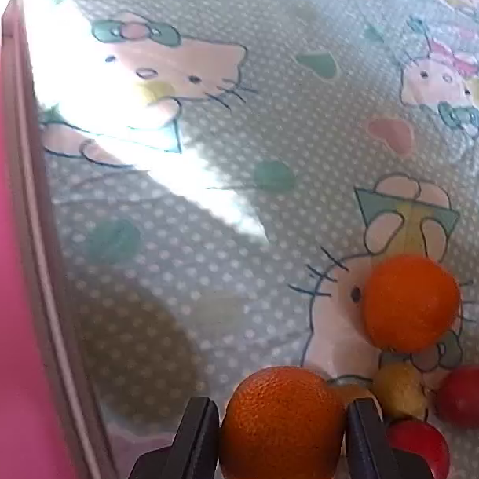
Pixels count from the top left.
I'd like to know the width of the orange at [411, 300].
A) 4.2 centimeters
B) 6.2 centimeters
C) 9.2 centimeters
D) 13.6 centimeters
A)
